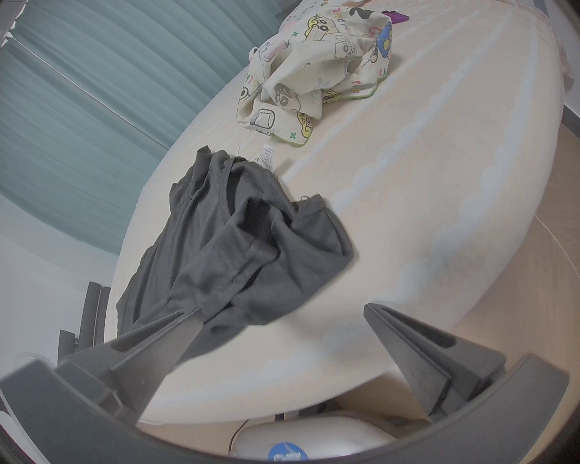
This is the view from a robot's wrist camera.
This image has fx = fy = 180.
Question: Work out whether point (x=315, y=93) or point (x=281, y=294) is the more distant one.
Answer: point (x=315, y=93)

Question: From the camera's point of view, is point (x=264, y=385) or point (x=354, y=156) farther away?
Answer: point (x=354, y=156)

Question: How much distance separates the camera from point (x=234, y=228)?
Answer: 4.6 inches

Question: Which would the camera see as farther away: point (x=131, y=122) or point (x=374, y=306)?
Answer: point (x=131, y=122)

